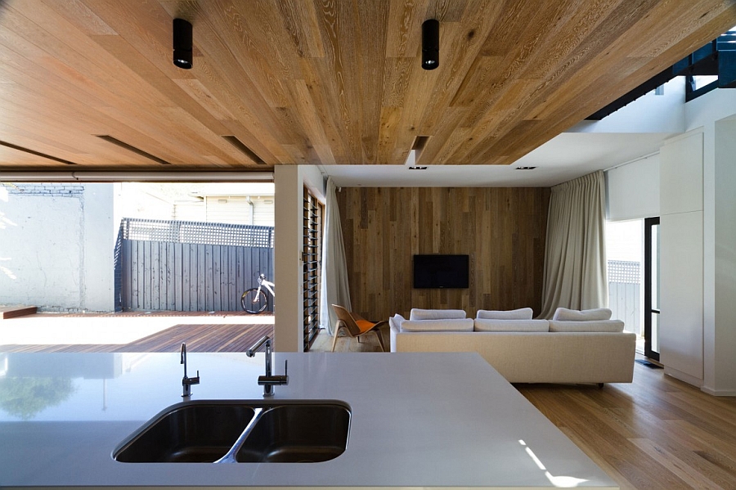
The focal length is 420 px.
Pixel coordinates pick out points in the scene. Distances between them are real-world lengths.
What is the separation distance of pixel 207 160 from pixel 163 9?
64.4 inches

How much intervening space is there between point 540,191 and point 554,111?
7.01 m

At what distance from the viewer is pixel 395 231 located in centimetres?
815

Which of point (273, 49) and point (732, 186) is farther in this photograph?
point (732, 186)

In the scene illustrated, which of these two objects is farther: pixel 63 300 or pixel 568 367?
pixel 63 300

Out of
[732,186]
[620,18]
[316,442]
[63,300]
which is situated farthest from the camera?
[63,300]

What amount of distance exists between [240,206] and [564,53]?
465 inches

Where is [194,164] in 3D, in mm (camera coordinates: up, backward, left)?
(533, -2793, 1144)

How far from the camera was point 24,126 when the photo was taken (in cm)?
212

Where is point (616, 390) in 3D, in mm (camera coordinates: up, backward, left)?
(-1462, -4262, -2493)

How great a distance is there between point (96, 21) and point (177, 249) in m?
8.54

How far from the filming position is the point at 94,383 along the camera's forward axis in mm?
1601

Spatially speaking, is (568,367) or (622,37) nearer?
(622,37)

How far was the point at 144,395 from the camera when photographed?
1482 millimetres

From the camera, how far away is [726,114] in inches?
156

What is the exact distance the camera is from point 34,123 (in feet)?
6.79

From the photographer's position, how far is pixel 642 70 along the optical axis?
4.71ft

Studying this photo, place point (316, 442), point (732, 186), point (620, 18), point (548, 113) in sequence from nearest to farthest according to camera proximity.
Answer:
point (620, 18)
point (316, 442)
point (548, 113)
point (732, 186)

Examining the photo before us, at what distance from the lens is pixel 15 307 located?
26.9ft

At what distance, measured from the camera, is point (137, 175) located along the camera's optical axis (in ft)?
13.9

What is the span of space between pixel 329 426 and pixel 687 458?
273 centimetres

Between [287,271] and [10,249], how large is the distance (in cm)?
771

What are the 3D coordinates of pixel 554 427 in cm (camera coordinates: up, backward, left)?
(-53, -124, -54)
